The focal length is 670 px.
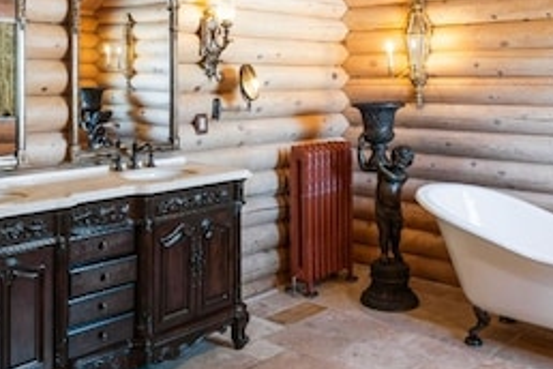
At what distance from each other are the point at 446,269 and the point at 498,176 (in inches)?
33.6

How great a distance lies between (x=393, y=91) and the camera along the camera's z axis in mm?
5296

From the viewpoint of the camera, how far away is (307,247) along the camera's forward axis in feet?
16.4

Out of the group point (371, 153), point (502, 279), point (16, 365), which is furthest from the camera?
point (371, 153)

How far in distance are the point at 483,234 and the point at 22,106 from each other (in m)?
2.60

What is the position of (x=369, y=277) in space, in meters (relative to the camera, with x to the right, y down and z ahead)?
(0.73, 0.70, 5.34)

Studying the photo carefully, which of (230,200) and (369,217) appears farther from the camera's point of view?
(369,217)

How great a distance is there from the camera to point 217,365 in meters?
3.90

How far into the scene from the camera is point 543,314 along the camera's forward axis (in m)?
3.71

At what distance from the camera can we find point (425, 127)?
5114 millimetres

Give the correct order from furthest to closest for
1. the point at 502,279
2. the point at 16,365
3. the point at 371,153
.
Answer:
the point at 371,153
the point at 502,279
the point at 16,365

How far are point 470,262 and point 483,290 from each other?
17 cm

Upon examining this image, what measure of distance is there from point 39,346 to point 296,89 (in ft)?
9.09

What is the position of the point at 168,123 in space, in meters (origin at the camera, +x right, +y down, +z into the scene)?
(-0.70, -0.41, 4.34)

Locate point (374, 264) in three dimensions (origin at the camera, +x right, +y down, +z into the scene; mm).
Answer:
(698, 549, 4863)

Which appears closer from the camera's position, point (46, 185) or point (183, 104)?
point (46, 185)

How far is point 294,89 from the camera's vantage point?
5158 mm

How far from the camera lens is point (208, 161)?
4.63 m

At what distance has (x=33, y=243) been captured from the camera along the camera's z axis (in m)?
3.09

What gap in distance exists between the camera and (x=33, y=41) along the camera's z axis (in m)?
3.66

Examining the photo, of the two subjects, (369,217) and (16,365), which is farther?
(369,217)

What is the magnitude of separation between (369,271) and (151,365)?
2.05 metres

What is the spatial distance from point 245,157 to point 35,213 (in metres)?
2.02
